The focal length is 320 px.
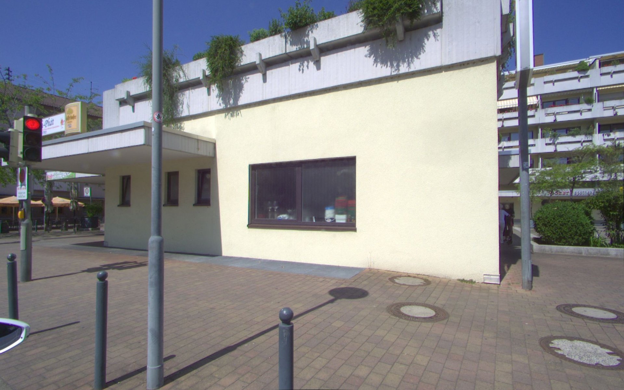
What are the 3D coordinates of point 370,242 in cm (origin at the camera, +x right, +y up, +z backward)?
(122, -84, -668)

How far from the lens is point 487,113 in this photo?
5.74 meters

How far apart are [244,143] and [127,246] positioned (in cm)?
571

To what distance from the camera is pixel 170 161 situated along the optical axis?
9.73 meters

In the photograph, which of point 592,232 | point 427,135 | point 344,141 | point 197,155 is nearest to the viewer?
point 427,135

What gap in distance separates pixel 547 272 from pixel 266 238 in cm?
629

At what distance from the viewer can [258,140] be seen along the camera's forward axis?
8125 mm

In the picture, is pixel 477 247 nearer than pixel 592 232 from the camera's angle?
Yes

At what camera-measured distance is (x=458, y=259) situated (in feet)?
19.3

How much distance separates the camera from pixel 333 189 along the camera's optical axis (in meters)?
7.22

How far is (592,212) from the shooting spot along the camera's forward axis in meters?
10.5

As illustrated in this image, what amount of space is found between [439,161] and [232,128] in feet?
17.4

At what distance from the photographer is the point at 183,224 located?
371 inches

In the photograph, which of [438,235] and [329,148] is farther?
[329,148]

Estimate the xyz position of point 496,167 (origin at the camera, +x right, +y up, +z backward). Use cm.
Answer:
(326, 57, -566)

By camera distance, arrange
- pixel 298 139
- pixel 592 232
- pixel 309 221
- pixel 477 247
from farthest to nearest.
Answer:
pixel 592 232 > pixel 309 221 > pixel 298 139 > pixel 477 247

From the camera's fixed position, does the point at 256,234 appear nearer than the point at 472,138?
No

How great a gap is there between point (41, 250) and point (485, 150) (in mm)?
12498

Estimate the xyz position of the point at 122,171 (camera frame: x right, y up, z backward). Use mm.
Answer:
(-6405, 959, -10780)

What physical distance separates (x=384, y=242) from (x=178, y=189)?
20.9 ft

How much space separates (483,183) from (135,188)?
33.0 feet

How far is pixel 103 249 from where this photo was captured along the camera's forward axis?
9894 millimetres

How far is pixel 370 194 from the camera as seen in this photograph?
22.0 ft
